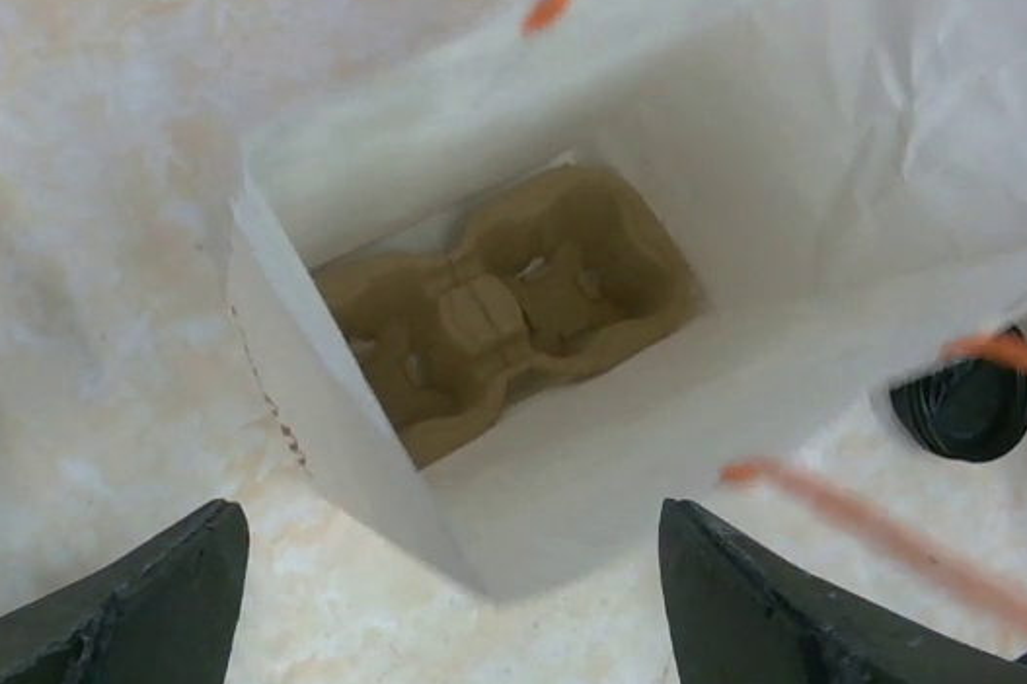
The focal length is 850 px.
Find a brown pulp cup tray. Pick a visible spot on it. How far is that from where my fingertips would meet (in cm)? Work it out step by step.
Where the fingertips would meet: pixel (450, 517), depth ≈ 14.9 cm
Brown pulp cup tray: pixel (480, 324), depth ≈ 40.0 cm
Forward = object depth − fingertip depth = 40.0 − 14.9 = 25.1 cm
Right of the fingertips ≈ 1.4 cm
Down from the fingertips ≈ -5.9 cm
Distance = √(forward² + right² + down²) = √(25.1² + 1.4² + (-5.9)²) = 25.8 cm
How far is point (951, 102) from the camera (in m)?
0.259
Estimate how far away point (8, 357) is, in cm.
39.8
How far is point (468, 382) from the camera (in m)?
0.405
